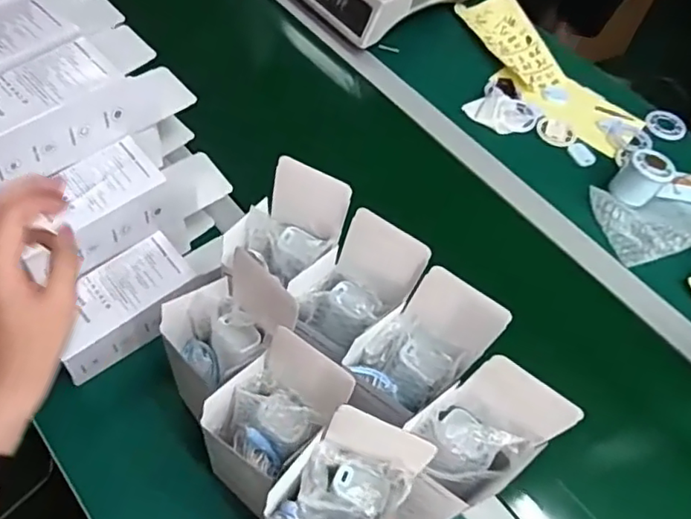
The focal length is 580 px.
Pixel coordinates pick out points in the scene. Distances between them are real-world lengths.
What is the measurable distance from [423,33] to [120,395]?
74.9 centimetres

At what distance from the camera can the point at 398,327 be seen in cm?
49.4

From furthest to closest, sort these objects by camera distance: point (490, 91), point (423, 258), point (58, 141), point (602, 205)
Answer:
point (490, 91) > point (602, 205) > point (58, 141) > point (423, 258)

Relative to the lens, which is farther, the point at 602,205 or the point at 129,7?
the point at 129,7

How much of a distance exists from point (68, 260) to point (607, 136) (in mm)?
822

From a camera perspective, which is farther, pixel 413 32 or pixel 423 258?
pixel 413 32

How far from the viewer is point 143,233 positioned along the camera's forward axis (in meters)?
0.61

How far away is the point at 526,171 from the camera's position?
873 mm

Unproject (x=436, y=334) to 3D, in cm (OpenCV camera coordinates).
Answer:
(7.2, 6.2, 49.0)

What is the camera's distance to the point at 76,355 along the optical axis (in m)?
0.55

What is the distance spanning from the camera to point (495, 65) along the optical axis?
970mm

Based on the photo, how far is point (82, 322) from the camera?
547 mm

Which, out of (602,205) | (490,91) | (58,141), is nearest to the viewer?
(58,141)

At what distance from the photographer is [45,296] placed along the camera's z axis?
0.32 meters

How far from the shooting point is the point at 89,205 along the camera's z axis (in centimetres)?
55.9

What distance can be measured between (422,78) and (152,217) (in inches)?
20.41

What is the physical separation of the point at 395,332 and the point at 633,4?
1.95 metres

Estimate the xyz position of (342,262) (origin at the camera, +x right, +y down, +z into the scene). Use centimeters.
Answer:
(-0.5, 0.3, 53.3)

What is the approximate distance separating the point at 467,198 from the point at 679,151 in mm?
363

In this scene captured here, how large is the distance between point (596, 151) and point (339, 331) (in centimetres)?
56.5

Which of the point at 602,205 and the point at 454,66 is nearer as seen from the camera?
the point at 602,205

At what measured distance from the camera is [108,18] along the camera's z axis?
2.161 ft

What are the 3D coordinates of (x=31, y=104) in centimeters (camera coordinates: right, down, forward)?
(-29.4, -14.6, 51.5)
